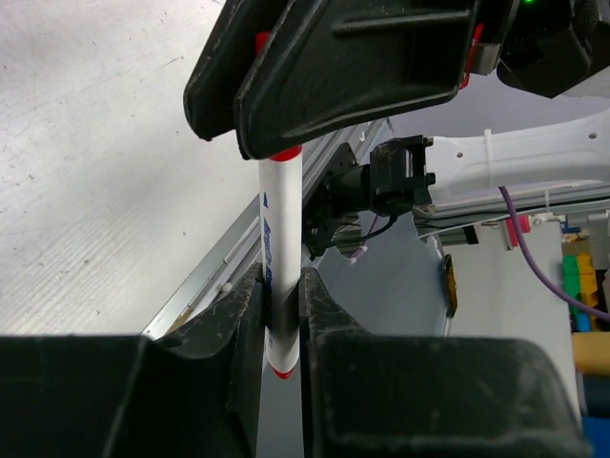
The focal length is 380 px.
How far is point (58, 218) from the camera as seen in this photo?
25.5cm

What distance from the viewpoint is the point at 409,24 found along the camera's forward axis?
0.329 ft

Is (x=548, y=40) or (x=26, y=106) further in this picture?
(x=26, y=106)

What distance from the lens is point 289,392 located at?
0.42 meters

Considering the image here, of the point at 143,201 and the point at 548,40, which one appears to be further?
the point at 143,201

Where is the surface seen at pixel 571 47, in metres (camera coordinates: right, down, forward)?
(0.139, -0.094, 0.189)

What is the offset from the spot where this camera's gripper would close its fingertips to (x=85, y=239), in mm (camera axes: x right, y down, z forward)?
(-148, -12, 118)

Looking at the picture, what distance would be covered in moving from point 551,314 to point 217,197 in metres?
1.39

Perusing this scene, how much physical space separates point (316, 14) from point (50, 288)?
25.1 cm

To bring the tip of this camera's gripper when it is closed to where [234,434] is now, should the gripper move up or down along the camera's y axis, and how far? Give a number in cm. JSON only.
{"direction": "down", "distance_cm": 2.4}

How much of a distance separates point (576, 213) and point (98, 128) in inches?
31.03

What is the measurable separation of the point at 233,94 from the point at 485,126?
71.5 cm

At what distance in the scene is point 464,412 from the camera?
0.099 feet

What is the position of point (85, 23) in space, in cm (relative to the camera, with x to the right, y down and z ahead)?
(-16.4, -16.1, 28.6)

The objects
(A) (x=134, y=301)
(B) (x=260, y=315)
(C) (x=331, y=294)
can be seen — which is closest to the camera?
(B) (x=260, y=315)

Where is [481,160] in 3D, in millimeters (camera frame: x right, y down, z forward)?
(198, -77, 400)

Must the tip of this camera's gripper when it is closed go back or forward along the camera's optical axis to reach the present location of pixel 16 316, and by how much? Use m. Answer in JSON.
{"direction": "forward", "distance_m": 0.080}

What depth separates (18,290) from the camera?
0.761 feet

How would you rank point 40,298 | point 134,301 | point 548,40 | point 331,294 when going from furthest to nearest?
point 331,294, point 134,301, point 40,298, point 548,40

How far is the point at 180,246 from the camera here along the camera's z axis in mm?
331

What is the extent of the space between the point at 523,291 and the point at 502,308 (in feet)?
0.37

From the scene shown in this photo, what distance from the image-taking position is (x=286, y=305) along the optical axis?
13.0cm

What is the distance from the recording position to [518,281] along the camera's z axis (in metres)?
1.41

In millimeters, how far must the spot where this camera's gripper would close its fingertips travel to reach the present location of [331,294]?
375

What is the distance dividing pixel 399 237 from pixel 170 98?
52.3cm

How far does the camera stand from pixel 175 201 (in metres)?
0.33

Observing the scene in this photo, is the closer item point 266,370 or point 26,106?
point 26,106
